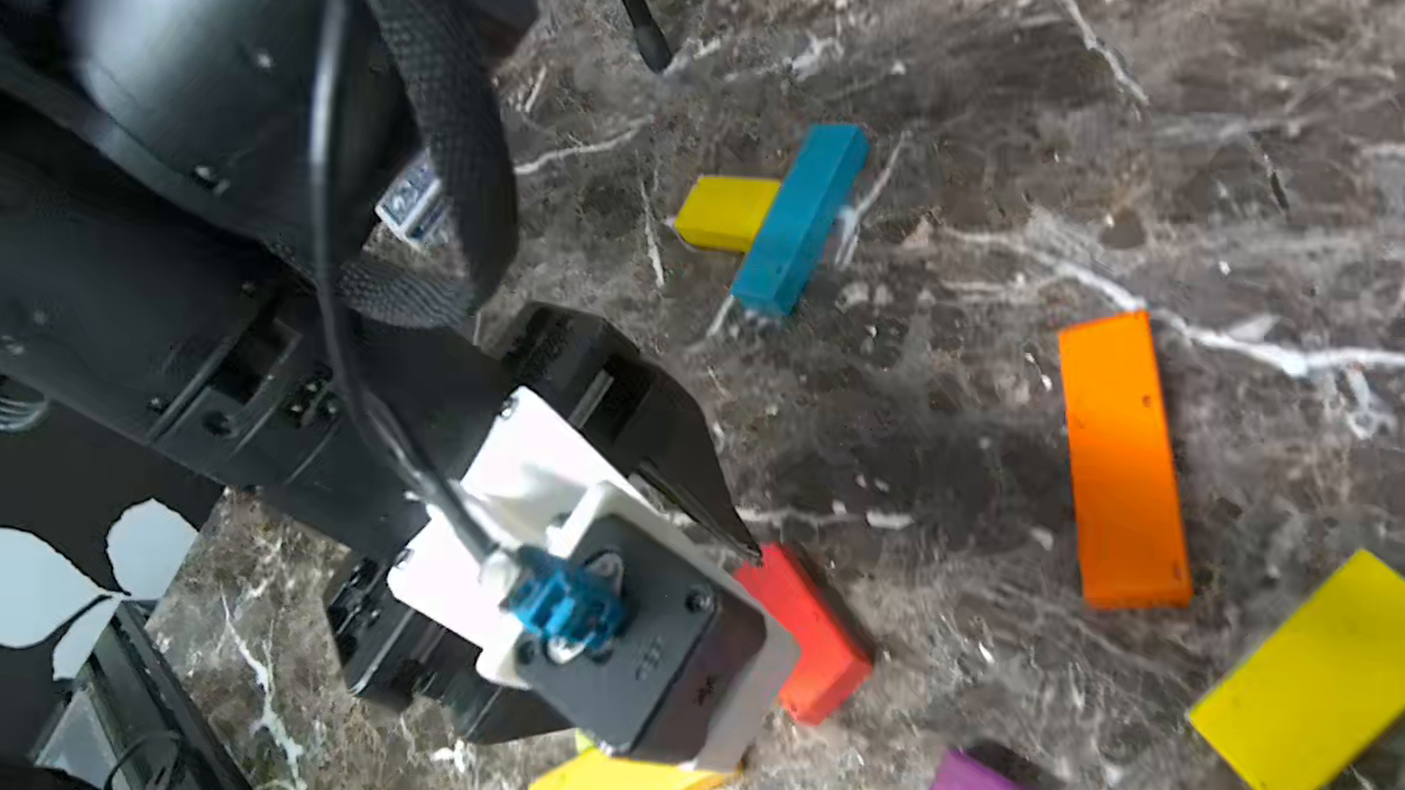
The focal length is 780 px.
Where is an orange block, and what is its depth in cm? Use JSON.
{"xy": [1108, 358], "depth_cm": 25.7}
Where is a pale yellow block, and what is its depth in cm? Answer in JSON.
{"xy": [1371, 644], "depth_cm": 19.2}
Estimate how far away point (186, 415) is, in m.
0.159
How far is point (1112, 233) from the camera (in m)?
0.290
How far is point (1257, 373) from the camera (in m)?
0.245
